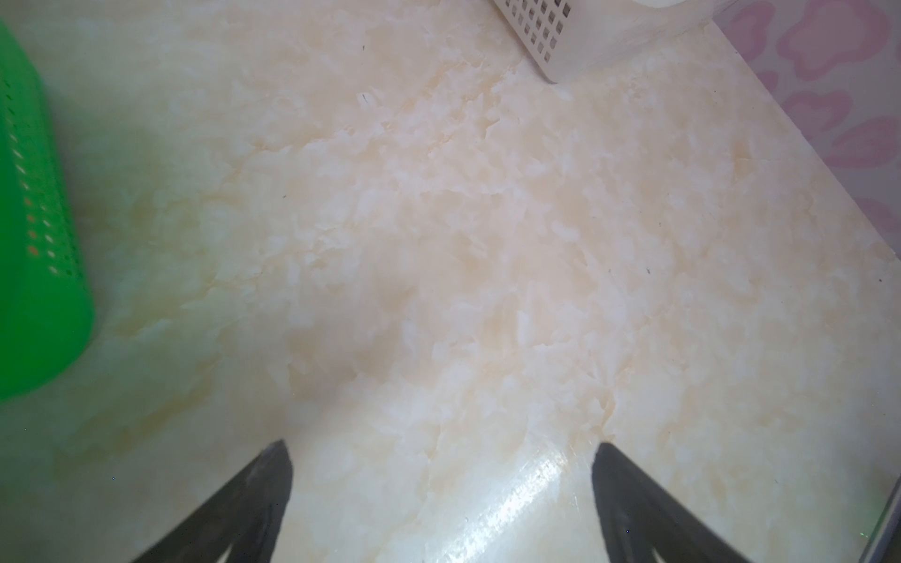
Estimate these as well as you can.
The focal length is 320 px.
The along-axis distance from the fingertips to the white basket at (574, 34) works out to 9.3 inches.
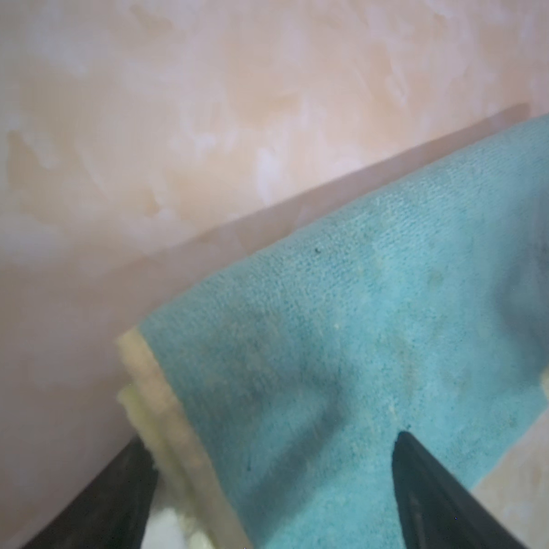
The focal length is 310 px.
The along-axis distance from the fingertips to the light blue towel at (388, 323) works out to 1.4 inches.
